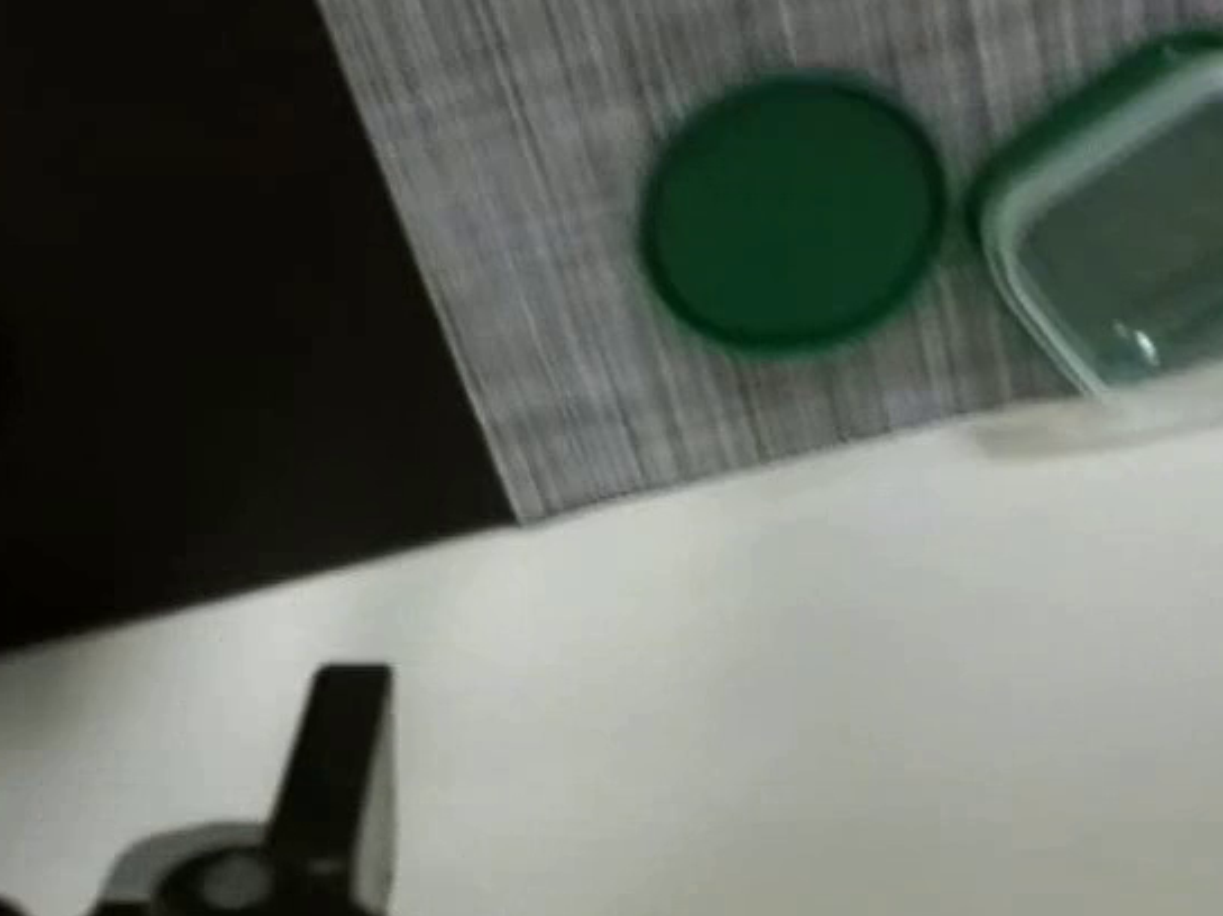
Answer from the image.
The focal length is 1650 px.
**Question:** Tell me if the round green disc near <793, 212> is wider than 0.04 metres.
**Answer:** Yes.

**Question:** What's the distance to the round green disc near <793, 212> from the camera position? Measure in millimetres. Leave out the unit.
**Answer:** 462

